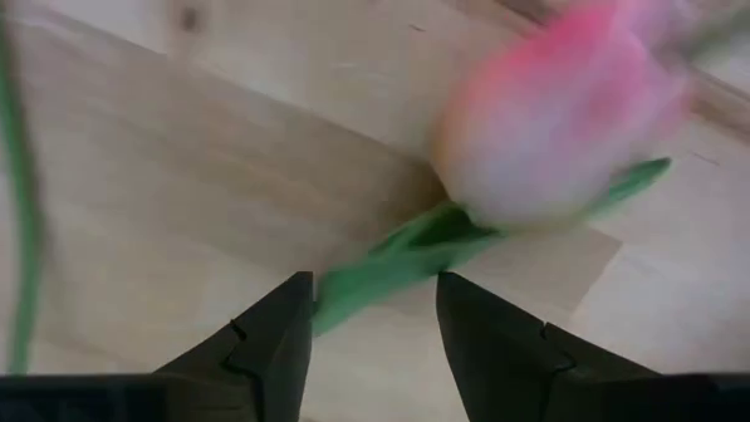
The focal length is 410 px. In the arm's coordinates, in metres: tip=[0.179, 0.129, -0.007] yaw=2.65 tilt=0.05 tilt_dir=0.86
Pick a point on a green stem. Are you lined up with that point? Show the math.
Green stem: pixel (378, 271)
Where the gripper would land: (383, 277)
Error right in the picture ≈ -0.001 m
Error up in the picture ≈ 0.002 m
Picture right, in the arm's axes = (cos(yaw), sin(yaw)) = (cos(2.65), sin(2.65)) = (-0.882, 0.472)
Picture up, in the arm's axes = (-sin(yaw), cos(yaw)) = (-0.472, -0.882)
Move = error right × picture right + error up × picture up = -0.001 × (-0.882, 0.472) + 0.002 × (-0.472, -0.882) = (0.000, -0.002) m
Target = tip + move = (0.179, 0.129) + (0.000, -0.002) = (0.179, 0.127) m
Distance to move = √(0.000² + (-0.002)²) = 0.002 m
Lined up (within 0.02 m)? 0.002 < 0.02, so yes
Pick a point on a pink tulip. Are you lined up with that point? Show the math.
Pink tulip: pixel (569, 119)
Where the gripper would land: (383, 277)
Error right in the picture ≈ 0.035 m
Error up in the picture ≈ 0.047 m
Picture right, in the arm's axes = (cos(yaw), sin(yaw)) = (cos(2.65), sin(2.65)) = (-0.882, 0.472)
Picture up, in the arm's axes = (-sin(yaw), cos(yaw)) = (-0.472, -0.882)
Move = error right × picture right + error up × picture up = 0.035 × (-0.882, 0.472) + 0.047 × (-0.472, -0.882) = (-0.053, -0.025) m
Target = tip + move = (0.179, 0.129) + (-0.053, -0.025) = (0.126, 0.104) m
Distance to move = √((-0.053)² + (-0.025)²) = 0.059 m
Lined up (within 0.02 m)? 0.059 ≥ 0.02, so no
